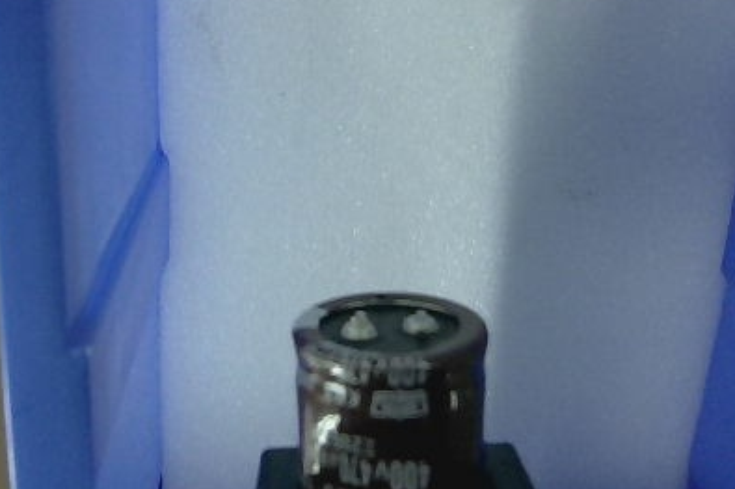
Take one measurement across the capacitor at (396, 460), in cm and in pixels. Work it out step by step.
True span ~ 2.7 cm
Endpoints: (302, 460), (479, 460)
Span in the image = 479 - 302 = 177 px
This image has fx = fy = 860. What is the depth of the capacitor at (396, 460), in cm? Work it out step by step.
Depth = focal length * true span / span in the image = 860 * 2.7 / 177 = 13.1 cm
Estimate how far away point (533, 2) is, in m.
0.25
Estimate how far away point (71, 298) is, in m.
0.15
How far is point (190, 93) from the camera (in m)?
0.25
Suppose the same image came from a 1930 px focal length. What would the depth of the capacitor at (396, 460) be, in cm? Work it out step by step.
Depth = focal length * true span / span in the image = 1930 * 2.7 / 177 = 29.4 cm
